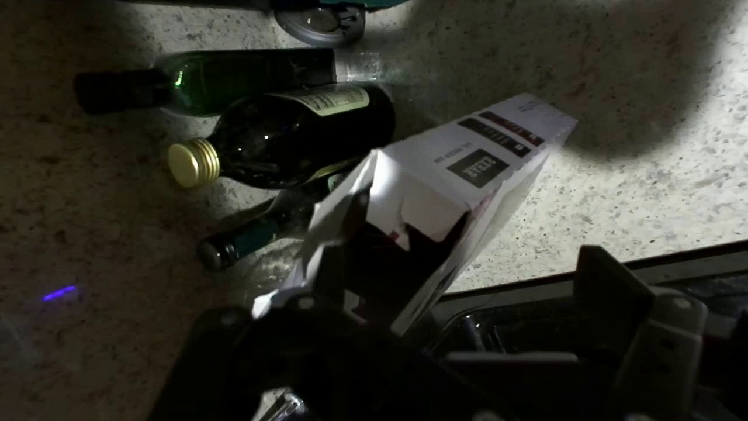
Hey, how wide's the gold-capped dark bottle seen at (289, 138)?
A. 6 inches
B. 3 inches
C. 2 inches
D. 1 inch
B
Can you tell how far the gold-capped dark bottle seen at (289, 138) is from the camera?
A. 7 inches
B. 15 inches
B
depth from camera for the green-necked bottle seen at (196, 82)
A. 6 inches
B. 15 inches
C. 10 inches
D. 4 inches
B
